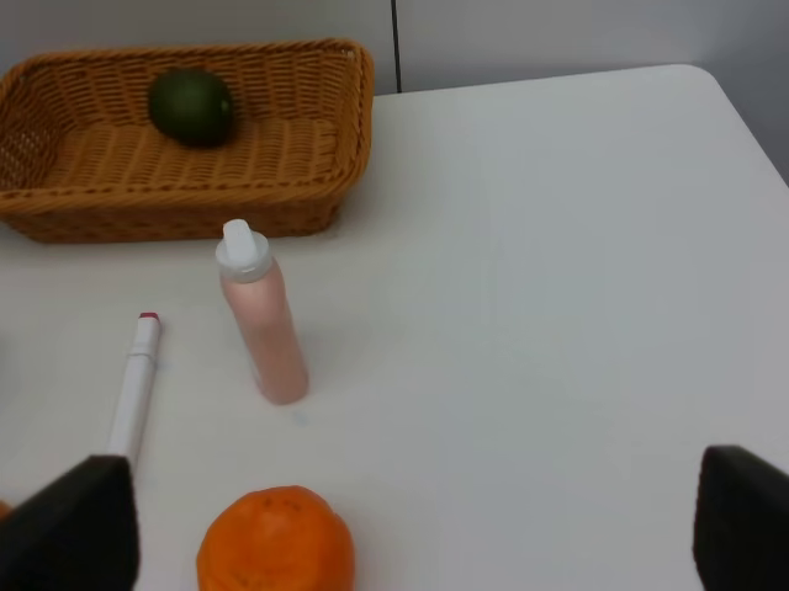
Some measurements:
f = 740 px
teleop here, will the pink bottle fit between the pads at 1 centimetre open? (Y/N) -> N.
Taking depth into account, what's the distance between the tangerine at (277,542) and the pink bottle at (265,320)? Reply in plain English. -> ~10.8 centimetres
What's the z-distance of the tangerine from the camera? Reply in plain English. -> Looks like 33.8 centimetres.
